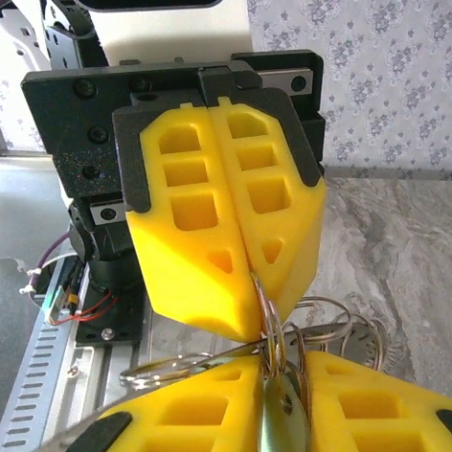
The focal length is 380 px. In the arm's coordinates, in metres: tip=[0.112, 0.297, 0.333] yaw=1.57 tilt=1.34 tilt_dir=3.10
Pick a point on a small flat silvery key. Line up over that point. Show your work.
Small flat silvery key: pixel (283, 425)
Where the gripper would land: (284, 371)
Gap right in the image ~ 0.002 m
Gap up in the image ~ -0.009 m
Image right, in the arm's axes = (cos(yaw), sin(yaw)) = (cos(1.57), sin(1.57)) = (0.001, 1.000)
Image up, in the arm's axes = (-sin(yaw), cos(yaw)) = (-1.000, 0.001)
Move = gap right * image right + gap up * image up = 0.002 * (0.001, 1.000) + (-0.009) * (-1.000, 0.001) = (0.009, 0.002) m
New position = tip + move = (0.112, 0.297) + (0.009, 0.002) = (0.121, 0.299) m
Length of the move = sqrt(0.009**2 + 0.002**2) = 0.009 m
Lined up to begin with (within 0.02 m)? 0.009 < 0.02, so yes
